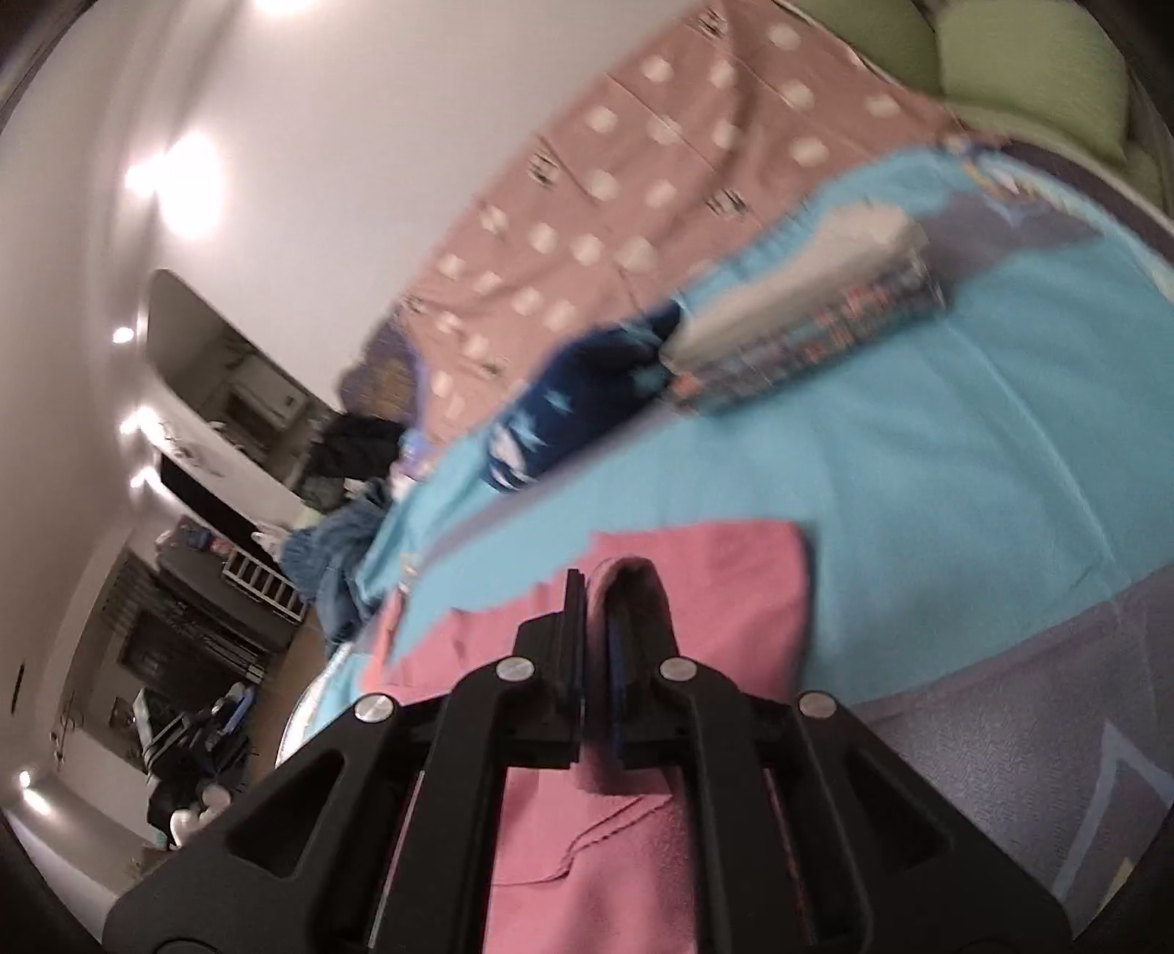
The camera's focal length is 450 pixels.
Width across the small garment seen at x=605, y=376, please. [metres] ~0.096 m.
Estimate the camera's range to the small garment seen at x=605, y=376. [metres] ~0.448 m.
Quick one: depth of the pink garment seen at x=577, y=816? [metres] ~0.191 m.
